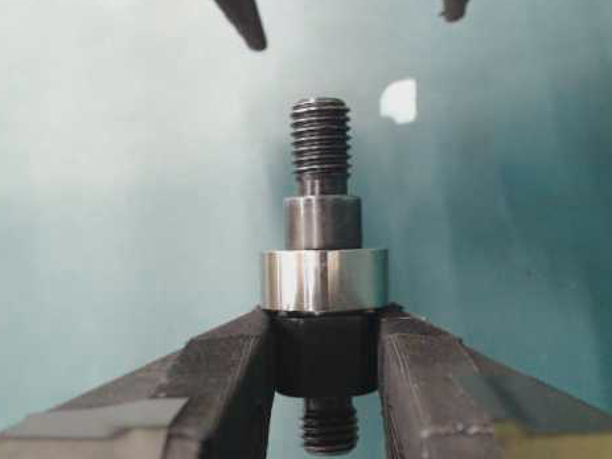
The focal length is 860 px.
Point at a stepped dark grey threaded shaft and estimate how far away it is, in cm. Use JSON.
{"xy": [317, 118], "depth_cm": 15.7}
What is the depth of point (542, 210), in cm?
25.4
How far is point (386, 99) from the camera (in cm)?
27.9
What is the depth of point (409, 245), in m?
0.256
